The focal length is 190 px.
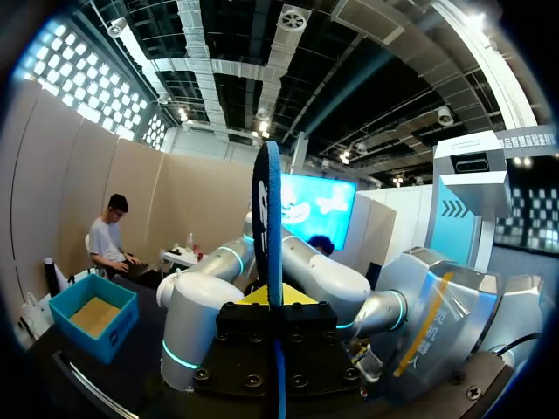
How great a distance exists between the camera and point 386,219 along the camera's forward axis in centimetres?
256.1

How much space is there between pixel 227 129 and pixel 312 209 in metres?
6.10

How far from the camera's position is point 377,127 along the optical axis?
455.0 centimetres

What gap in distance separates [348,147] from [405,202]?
421.2cm

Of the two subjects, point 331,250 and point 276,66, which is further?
point 276,66

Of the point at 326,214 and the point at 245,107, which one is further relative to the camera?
the point at 245,107

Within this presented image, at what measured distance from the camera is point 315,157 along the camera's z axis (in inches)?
288.31

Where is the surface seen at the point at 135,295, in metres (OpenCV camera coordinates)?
(-0.631, 0.363, 0.578)

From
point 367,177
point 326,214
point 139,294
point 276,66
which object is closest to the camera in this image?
point 139,294

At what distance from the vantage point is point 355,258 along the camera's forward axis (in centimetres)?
237.8

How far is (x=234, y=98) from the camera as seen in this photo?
5.10 metres

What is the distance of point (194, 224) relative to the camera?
232.2 cm

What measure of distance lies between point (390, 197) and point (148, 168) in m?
4.10

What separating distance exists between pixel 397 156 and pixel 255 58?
527.9 centimetres

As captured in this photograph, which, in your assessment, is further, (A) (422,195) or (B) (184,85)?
(B) (184,85)

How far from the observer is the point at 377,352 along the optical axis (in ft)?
1.29

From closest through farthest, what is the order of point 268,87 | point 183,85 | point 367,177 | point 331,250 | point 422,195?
point 331,250 → point 422,195 → point 268,87 → point 183,85 → point 367,177

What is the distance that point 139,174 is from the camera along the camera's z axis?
2.03 metres

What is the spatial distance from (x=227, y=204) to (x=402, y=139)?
5234 mm

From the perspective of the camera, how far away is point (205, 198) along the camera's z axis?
91.73 inches

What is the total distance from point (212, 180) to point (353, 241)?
6.764ft

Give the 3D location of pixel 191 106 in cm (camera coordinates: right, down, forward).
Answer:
(-324.9, -401.7, 555.3)

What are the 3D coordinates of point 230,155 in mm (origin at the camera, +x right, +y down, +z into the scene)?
(-2000, -2414, 7270)
